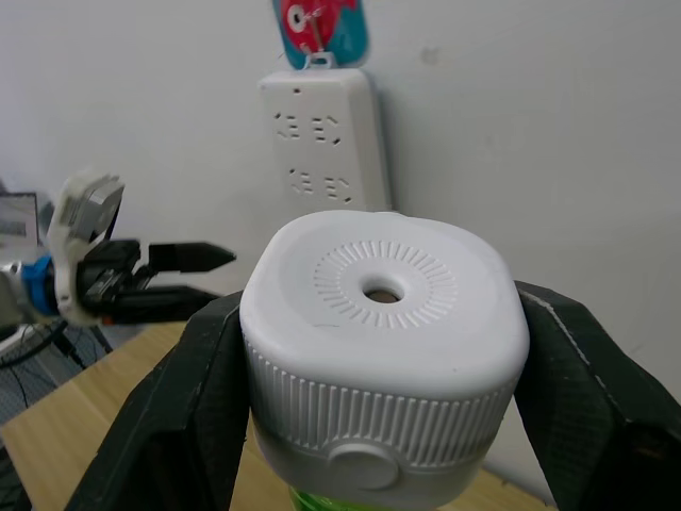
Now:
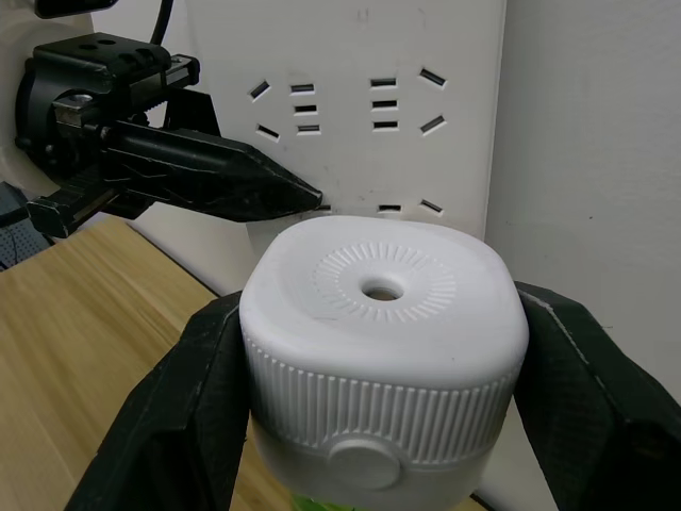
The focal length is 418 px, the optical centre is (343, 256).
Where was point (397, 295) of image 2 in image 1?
moved
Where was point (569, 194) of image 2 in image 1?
[465, 214]
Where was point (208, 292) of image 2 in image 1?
hidden
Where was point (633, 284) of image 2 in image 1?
[515, 260]
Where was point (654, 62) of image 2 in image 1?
[474, 142]
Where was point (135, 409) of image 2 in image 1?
on the gripper
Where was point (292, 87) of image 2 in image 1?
[303, 182]
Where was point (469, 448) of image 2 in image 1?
on the gripper
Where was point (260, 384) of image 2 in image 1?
on the gripper
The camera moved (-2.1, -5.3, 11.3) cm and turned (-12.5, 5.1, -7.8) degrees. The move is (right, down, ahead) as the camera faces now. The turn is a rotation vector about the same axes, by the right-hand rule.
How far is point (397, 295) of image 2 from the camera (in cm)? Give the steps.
In image 1: it moved, so can't triangulate
Depth by eye ≈ 9.3 cm
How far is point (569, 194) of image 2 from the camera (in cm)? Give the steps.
In image 1: (465, 214)
Lens distortion: small
Without the rotation = (465, 214) rotated by (12.5, -5.1, 7.8) degrees = (441, 136)
Shift in x = 441 - 569 = -128 px
Pixels from centre = 441 - 343 = 98 px
Depth = (focal length * move right - pixels from centre * move ahead) / shift = (418 * (-2.1) - 98 * 11.3) / (-128) = (-877.8 - 1107.4) / (-128) = -1985.2 / (-128) = 15.5 cm
